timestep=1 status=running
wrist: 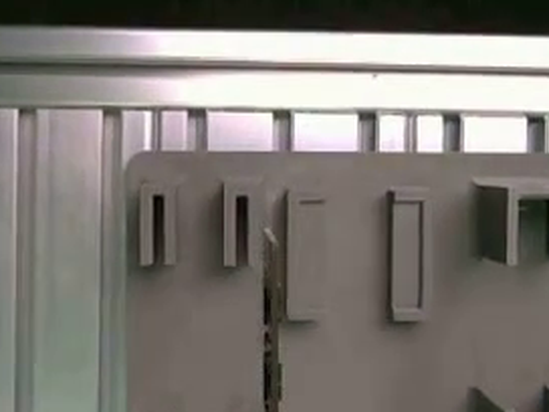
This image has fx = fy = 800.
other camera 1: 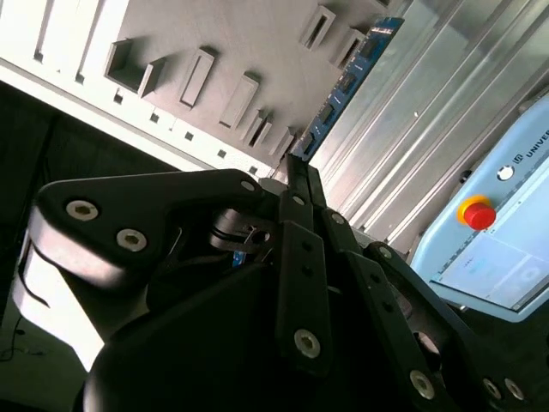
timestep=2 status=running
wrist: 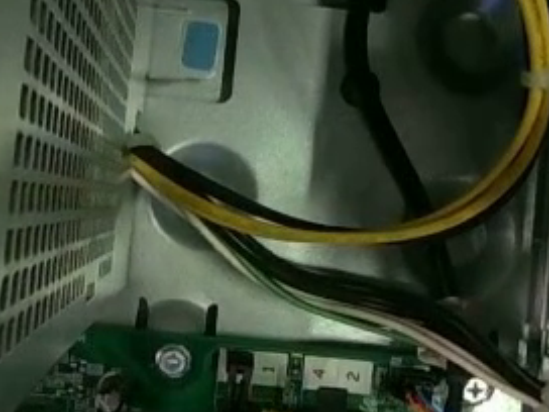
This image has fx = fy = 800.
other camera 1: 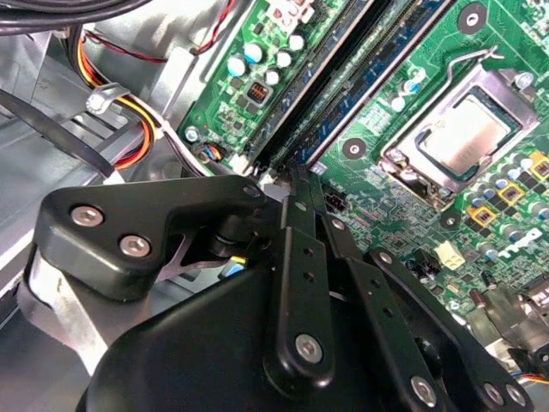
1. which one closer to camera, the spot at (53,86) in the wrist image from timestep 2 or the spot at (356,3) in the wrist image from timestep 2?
the spot at (53,86) in the wrist image from timestep 2
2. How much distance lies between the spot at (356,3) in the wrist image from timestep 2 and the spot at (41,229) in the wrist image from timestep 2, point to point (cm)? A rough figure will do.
14cm
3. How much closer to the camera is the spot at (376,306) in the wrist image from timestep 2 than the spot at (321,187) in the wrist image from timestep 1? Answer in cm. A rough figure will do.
17cm
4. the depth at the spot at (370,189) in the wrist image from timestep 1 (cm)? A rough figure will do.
37cm
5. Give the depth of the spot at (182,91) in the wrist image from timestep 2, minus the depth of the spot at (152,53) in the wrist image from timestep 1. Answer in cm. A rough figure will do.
-16cm
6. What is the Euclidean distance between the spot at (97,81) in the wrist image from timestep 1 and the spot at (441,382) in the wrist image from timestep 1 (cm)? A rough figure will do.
21cm
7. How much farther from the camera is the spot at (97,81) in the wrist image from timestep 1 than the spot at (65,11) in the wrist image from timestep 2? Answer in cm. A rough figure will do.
28cm
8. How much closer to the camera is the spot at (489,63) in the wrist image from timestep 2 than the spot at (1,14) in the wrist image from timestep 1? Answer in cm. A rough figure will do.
88cm
